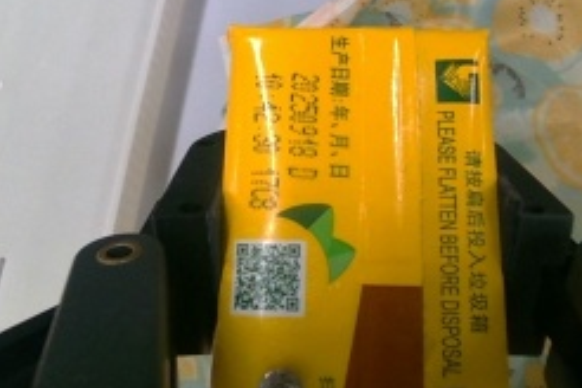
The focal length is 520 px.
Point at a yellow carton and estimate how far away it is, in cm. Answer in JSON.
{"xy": [358, 382], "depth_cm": 7.9}
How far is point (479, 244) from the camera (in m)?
0.084
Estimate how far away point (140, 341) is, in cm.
5.9
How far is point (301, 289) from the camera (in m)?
0.081
